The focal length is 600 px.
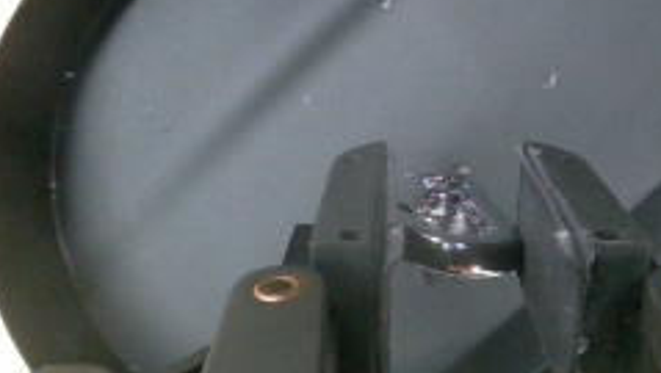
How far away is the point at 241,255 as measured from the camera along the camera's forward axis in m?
0.162

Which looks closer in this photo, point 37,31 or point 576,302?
point 576,302

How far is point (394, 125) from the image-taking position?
0.156 meters

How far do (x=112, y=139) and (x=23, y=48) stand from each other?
0.031 metres

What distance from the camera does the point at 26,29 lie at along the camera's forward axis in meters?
0.138

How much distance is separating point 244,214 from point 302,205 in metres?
0.015

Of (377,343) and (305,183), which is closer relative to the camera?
(377,343)

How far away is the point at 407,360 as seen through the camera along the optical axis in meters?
0.158

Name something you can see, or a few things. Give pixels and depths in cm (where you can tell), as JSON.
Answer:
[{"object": "tray floor", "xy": [504, 4], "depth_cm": 15.2}, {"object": "small silver ring", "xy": [454, 244]}]

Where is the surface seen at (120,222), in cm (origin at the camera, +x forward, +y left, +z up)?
(16.4, 5.4, -0.9)

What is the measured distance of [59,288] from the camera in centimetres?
15.9

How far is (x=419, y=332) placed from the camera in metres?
0.158

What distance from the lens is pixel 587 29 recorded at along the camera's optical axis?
0.151 meters

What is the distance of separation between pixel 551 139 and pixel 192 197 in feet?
0.314

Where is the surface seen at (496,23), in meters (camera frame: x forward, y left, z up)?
(0.153, -0.044, 0.043)

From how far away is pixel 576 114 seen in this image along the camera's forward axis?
0.500 ft

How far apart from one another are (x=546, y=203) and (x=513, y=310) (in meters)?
0.077
